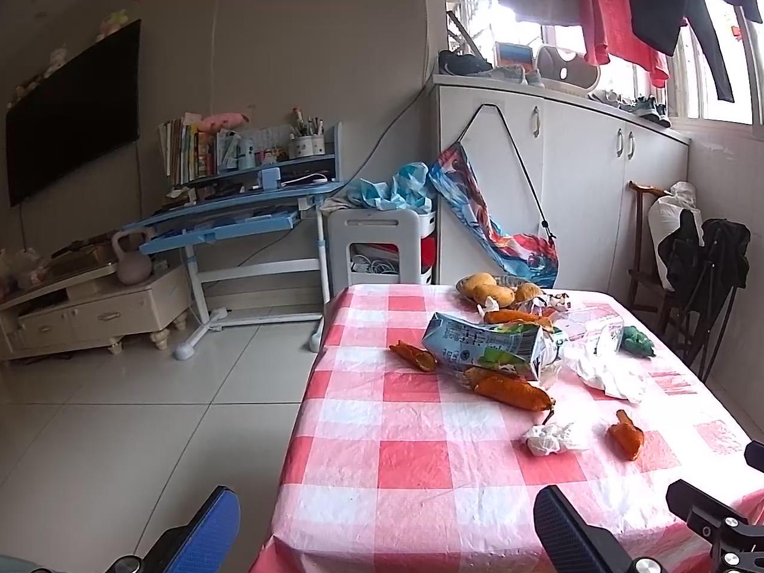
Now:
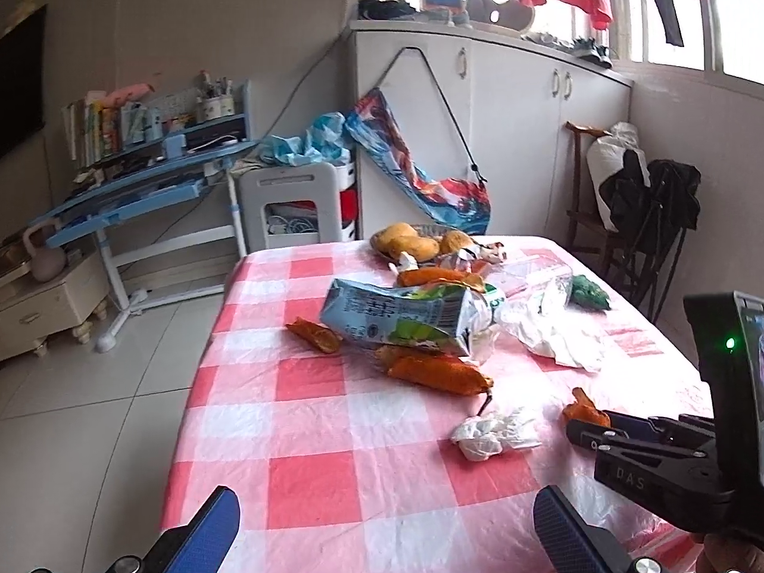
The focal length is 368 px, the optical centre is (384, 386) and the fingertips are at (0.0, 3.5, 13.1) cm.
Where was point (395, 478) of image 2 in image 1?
[478, 462]
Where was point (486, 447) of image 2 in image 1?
[548, 444]
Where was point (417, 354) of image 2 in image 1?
[498, 375]
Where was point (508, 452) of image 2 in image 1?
[564, 452]
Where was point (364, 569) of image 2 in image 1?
[453, 520]
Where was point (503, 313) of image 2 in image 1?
[566, 350]
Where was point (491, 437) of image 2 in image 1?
[552, 438]
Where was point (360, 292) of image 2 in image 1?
[457, 324]
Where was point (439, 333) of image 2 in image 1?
[517, 359]
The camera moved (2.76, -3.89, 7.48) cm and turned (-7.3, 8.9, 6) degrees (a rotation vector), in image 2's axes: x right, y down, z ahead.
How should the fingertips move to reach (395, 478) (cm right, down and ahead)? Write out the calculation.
Match in image 1: (478, 462)
Lens distortion: small
With the camera's turn undone = (478, 462) rotated by (7.3, -8.9, -6) degrees = (423, 406)
Disparity in y = 406 - 478 = -72 px
Pixels from centre = 406 - 386 = 20 px
Depth = (focal length × move down - pixels from centre × move ahead) / disparity = (368 × (-3.89) - 20 × 7.48) / (-72) = (-1431.52 - 149.6) / (-72) = -1581.12 / (-72) = 22.0 cm
Right of the camera = (x - centre x) × depth / focal length = (395 - 384) × 22.0 / 368 = 0.7 cm
Down from the camera = (y - centre y) × depth / focal length = (478 - 386) × 22.0 / 368 = 5.5 cm
Offset = (right, down, depth) - fingertips = (0.7, 5.5, 22.0) - (0.0, 3.5, 13.1) = (0.7, 2.0, 8.9) cm
Between the fingers? no
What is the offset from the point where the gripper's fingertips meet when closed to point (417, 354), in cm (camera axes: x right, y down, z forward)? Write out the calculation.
Match in image 1: (498, 375)
Lens distortion: small
With the camera's turn undone = (498, 375) rotated by (7.3, -8.9, -6) degrees = (435, 320)
Disparity in y = 320 - 354 = -34 px
Pixels from centre = 320 - 386 = -66 px
Depth = (focal length × move down - pixels from centre × move ahead) / disparity = (368 × (-3.89) - (-66) × 7.48) / (-34) = (-1431.52 - (-493.68)) / (-34) = -937.84 / (-34) = 27.6 cm
Right of the camera = (x - centre x) × depth / focal length = (417 - 384) × 27.6 / 368 = 2.5 cm
Down from the camera = (y - centre y) × depth / focal length = (354 - 386) × 27.6 / 368 = -2.4 cm
Offset = (right, down, depth) - fingertips = (2.5, -2.4, 27.6) - (0.0, 3.5, 13.1) = (2.5, -5.9, 14.5) cm
Between the fingers? no
